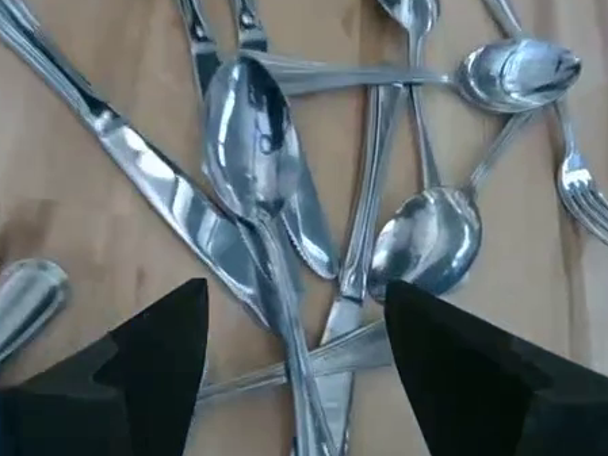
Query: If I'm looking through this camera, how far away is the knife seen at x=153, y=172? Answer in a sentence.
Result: The z-distance from the camera to the knife seen at x=153, y=172 is 0.158 meters.
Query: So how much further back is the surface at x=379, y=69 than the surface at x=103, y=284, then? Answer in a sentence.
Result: The additional distance from the camera to the surface at x=379, y=69, beyond the surface at x=103, y=284, is 0.068 meters.
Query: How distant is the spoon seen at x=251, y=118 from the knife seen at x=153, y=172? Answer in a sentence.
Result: The distance of the knife seen at x=153, y=172 from the spoon seen at x=251, y=118 is about 0.041 meters.
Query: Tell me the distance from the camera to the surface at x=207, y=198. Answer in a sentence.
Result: The camera sees the surface at x=207, y=198 at a depth of 0.162 meters.
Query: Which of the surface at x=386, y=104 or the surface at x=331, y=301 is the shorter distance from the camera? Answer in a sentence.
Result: Comparing the surface at x=386, y=104 with the surface at x=331, y=301, the nearer to the camera is the surface at x=331, y=301.
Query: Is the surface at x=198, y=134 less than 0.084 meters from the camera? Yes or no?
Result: No
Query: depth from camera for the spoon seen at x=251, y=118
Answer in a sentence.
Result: Along the camera's viewing axis, the spoon seen at x=251, y=118 is 0.159 meters out.
